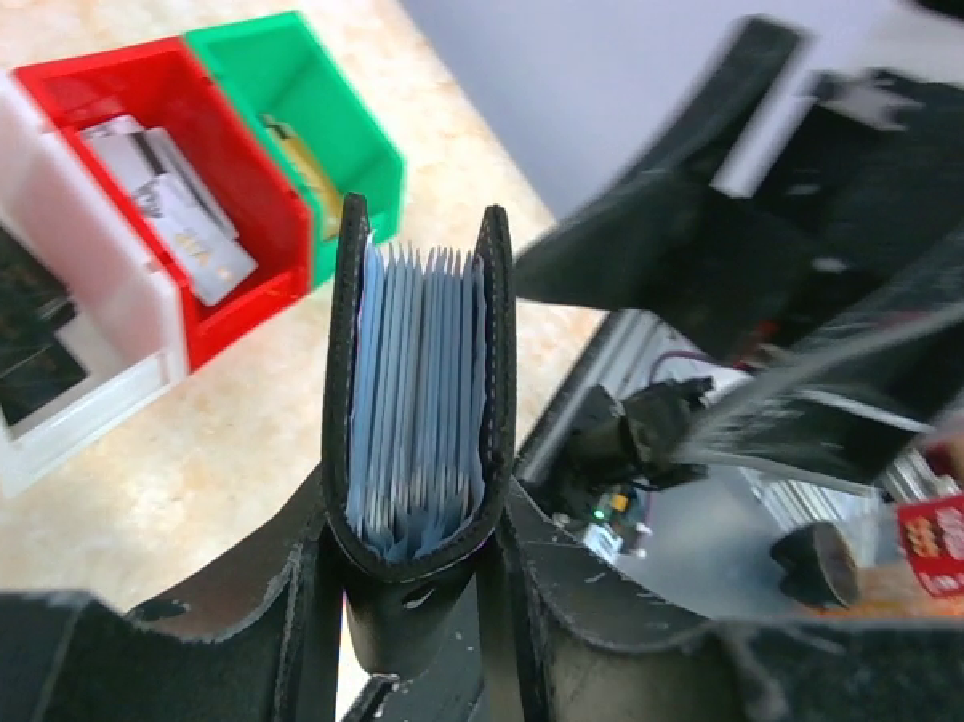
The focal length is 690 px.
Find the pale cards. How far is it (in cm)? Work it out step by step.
Pixel: (170, 208)
Edge pixels: (112, 119), (234, 287)
Size in pixels = sqrt((234 - 112)^2 + (287 - 119)^2) = 208 px
Actual size: about 13.6 cm
Distance = focal length * actual size / size in pixels = 690 * 13.6 / 208 = 45.1 cm
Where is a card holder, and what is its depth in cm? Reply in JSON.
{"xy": [417, 401], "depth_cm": 11.0}
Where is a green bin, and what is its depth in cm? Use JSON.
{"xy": [330, 112], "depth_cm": 54.6}
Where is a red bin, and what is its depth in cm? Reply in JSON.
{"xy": [258, 296], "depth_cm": 45.2}
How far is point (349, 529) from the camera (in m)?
0.098
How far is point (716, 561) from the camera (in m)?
0.780
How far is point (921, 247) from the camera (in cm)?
18.5
